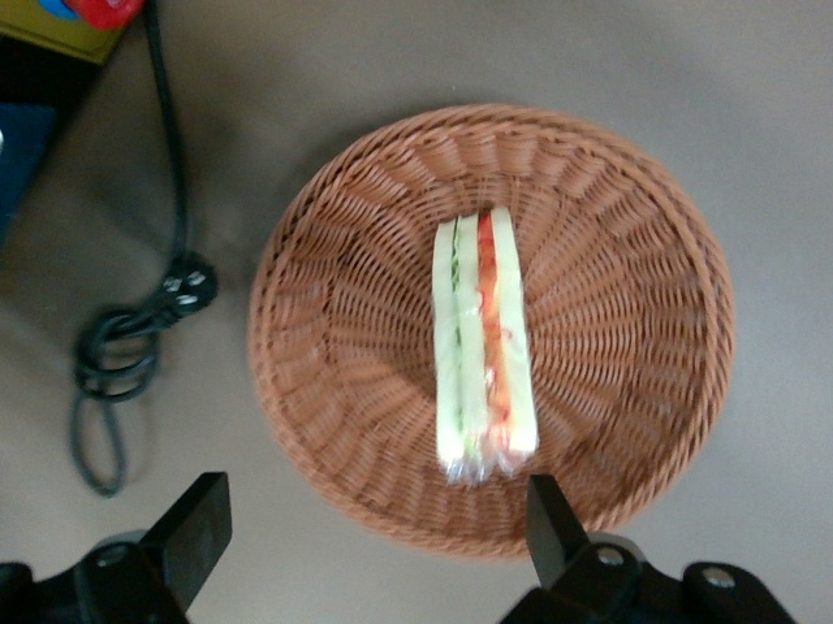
Which side of the gripper, left or right, faces toward the sandwich at column 482, row 343 in the camera image? -> right
In the camera's view, which way, right or left, should the sandwich at column 482, row 343 be pushed to move it away from the gripper? -> right
